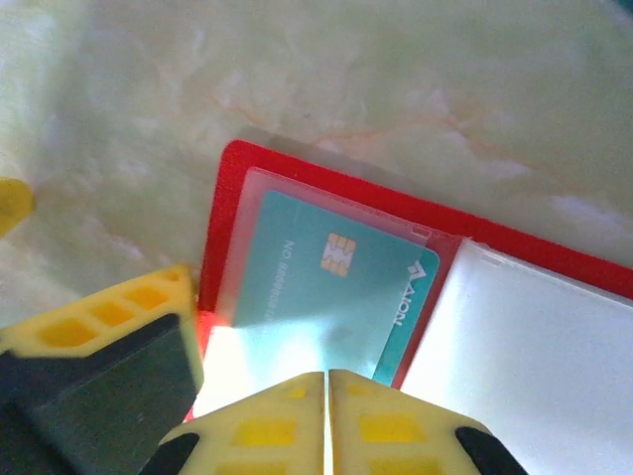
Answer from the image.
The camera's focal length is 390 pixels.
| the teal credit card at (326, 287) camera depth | 11.8 cm. |
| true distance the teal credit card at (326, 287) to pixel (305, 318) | 1.3 cm. |
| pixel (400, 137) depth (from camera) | 10.5 cm. |
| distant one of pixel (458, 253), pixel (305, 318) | Pixel (305, 318). |
